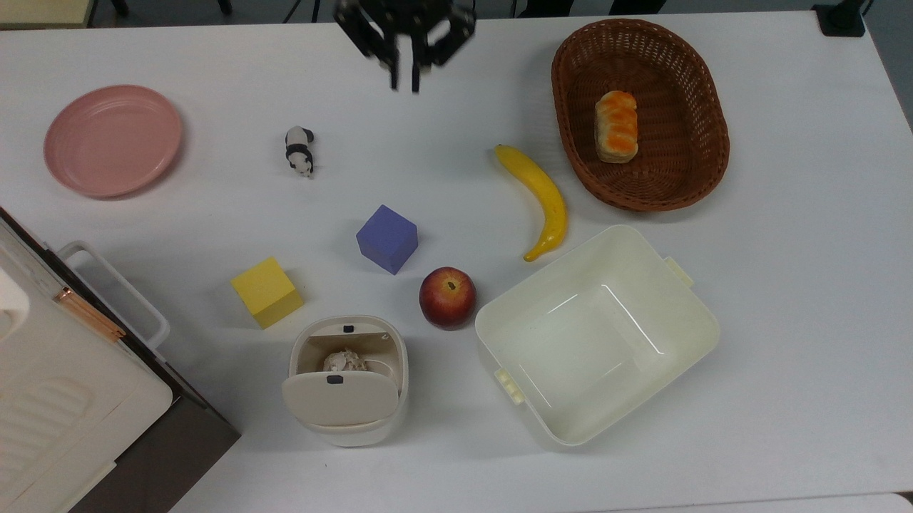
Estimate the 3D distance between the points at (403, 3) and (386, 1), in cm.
1.4
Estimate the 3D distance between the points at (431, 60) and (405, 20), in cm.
5.1
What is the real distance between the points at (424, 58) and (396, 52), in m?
0.039
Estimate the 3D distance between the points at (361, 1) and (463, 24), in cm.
9.4
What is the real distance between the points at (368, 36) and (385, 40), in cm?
3.6
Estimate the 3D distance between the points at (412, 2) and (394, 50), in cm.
10.3
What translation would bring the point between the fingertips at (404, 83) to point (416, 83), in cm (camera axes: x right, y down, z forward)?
1.4, 0.3, -1.3
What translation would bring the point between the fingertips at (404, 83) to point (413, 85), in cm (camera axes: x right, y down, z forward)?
1.1, 0.6, -1.6
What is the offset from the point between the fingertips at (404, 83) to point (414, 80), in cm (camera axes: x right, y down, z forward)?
1.2, 0.2, -2.1
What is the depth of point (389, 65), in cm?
63.0
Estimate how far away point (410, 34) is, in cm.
58.5
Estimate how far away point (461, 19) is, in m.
0.579
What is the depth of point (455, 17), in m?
0.578
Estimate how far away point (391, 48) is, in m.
0.609
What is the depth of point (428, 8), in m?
0.565
